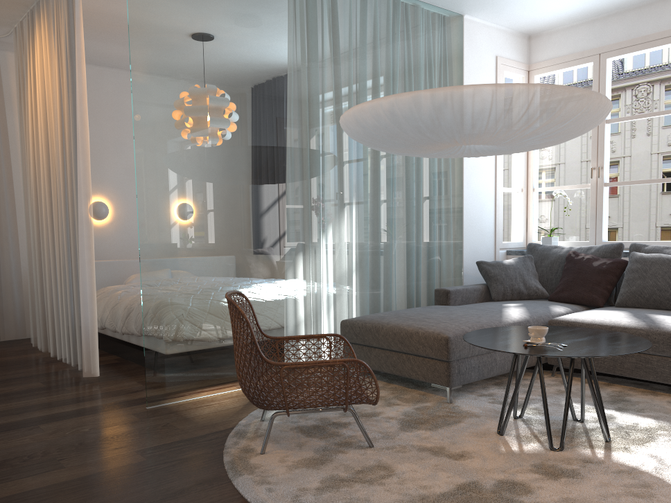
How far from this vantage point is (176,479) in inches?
96.7

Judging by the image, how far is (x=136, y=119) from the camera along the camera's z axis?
348 cm

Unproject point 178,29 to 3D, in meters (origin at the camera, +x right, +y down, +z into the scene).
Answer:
(-0.91, -1.28, 3.64)

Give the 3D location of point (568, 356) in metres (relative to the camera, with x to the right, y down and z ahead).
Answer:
(0.96, 0.43, 2.50)

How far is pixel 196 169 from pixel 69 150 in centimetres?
117

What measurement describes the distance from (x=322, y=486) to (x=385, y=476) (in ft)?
0.87

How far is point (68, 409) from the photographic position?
353 cm

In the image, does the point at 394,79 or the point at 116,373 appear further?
the point at 394,79

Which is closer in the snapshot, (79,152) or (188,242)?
(188,242)

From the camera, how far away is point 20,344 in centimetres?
576

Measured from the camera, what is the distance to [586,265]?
4610 millimetres

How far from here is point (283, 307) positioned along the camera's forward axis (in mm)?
4115

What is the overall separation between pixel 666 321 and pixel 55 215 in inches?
167

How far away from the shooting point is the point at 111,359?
495 cm

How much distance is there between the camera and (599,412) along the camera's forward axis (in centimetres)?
276

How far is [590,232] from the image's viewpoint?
17.7 feet

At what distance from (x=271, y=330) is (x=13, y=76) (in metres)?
4.03

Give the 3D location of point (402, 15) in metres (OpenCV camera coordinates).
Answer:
(0.51, -1.79, 4.80)

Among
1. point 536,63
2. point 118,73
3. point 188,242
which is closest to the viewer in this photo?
point 188,242

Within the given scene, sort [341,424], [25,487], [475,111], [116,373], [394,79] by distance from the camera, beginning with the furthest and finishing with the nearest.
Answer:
[394,79] > [116,373] > [341,424] > [475,111] > [25,487]

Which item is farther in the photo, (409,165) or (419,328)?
(409,165)

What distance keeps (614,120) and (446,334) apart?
115 inches

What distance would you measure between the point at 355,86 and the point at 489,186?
170 cm
